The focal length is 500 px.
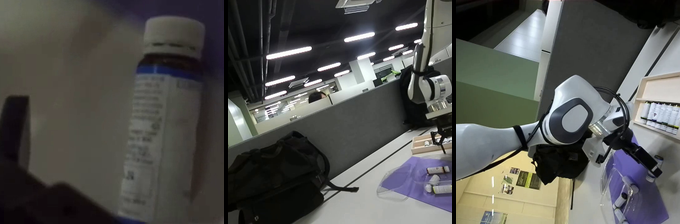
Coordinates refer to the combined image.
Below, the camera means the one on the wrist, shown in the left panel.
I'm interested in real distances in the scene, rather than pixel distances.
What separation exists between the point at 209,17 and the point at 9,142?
105 mm

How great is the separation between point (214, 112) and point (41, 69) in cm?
6.8

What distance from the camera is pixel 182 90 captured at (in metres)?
0.173

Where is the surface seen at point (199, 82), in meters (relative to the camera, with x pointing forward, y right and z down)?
(0.178, 0.031, -0.011)

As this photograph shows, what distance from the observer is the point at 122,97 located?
0.632 feet

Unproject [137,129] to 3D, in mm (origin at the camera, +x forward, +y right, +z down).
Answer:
(176, 9, 6)

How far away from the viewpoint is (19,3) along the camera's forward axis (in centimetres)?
19.4

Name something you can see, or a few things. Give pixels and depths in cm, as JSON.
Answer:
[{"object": "bottle", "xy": [159, 135], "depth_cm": 17.2}]

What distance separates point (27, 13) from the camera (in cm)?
19.3

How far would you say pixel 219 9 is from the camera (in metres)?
0.197

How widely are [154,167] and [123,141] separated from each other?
0.023 metres

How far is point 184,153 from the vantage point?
17.4 centimetres

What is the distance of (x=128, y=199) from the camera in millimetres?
177

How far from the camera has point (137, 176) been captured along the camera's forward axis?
175 mm
